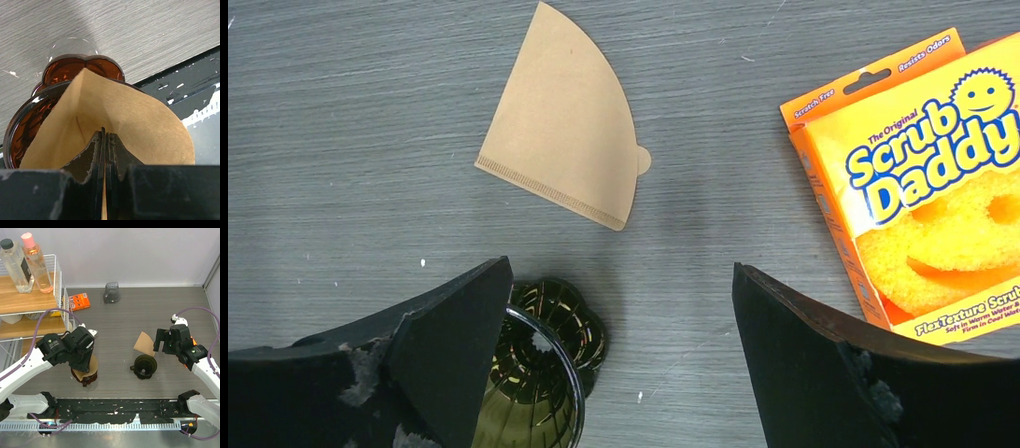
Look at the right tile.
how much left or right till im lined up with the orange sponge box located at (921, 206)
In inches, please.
right: 5.9 in
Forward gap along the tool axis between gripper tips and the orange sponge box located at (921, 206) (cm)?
5.3 cm
